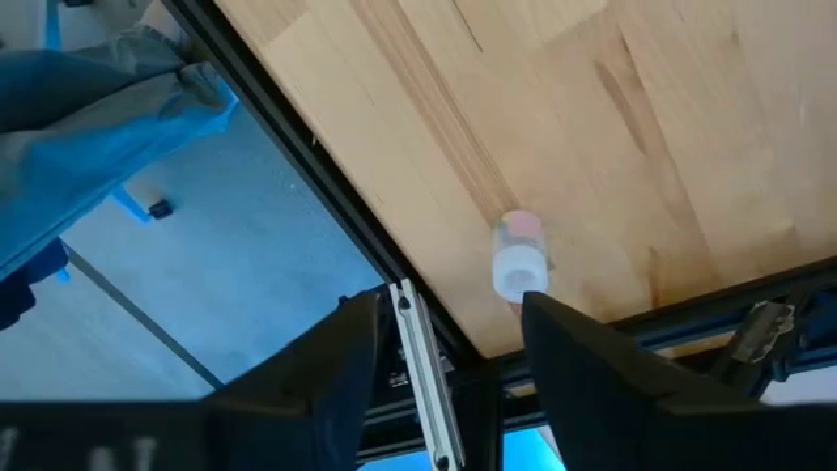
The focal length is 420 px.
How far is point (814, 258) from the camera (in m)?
0.27
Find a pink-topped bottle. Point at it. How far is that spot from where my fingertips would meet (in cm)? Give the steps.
Where the fingertips would meet: pixel (454, 305), depth ≈ 10.9 cm
Pink-topped bottle: pixel (519, 257), depth ≈ 24.8 cm
Ahead = object depth - fingertip depth = 24.8 - 10.9 = 13.9 cm
Right of the fingertips ≈ 5.2 cm
Down from the fingertips ≈ -0.4 cm
Total distance = sqrt(ahead^2 + right^2 + down^2) = sqrt(13.9^2 + 5.2^2 + (-0.4)^2) = 14.8 cm
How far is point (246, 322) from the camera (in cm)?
169.0
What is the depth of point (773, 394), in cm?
30.1
